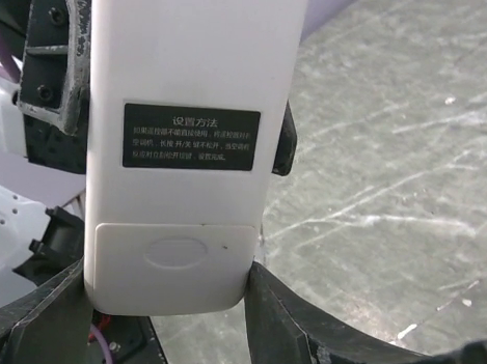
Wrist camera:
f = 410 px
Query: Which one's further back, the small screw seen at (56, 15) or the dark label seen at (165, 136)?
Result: The small screw is the more distant one.
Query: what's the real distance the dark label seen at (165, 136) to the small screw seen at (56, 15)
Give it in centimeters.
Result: approx 8.9 cm
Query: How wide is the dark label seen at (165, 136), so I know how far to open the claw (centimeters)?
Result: Best guess: 1.7 cm.
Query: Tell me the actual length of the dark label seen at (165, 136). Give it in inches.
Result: 1.4 in.
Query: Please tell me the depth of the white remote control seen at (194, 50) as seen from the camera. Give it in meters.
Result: I'd say 0.101 m.
